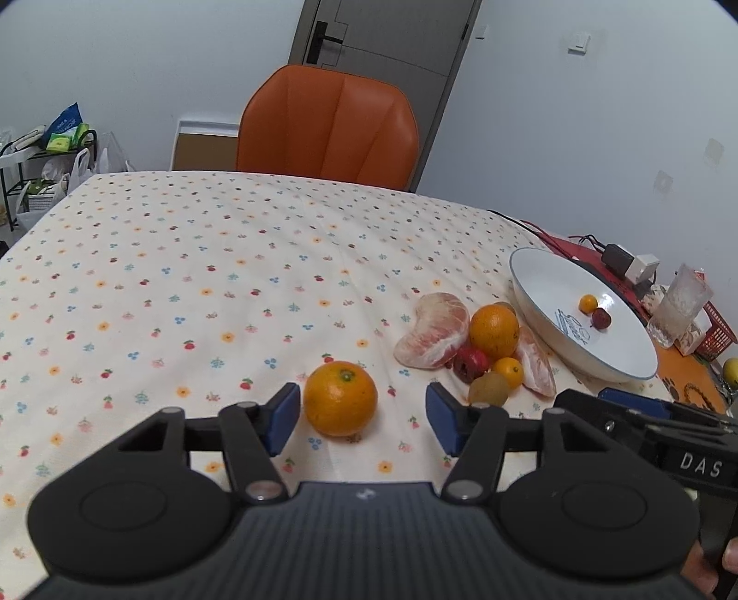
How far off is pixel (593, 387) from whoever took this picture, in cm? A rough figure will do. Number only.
26
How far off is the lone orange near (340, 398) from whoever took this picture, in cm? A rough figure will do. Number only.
16
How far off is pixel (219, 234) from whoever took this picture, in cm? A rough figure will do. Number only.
30
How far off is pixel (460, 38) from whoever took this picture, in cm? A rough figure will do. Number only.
141
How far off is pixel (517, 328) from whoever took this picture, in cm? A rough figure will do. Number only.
24
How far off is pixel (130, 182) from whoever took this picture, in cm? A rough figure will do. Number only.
34
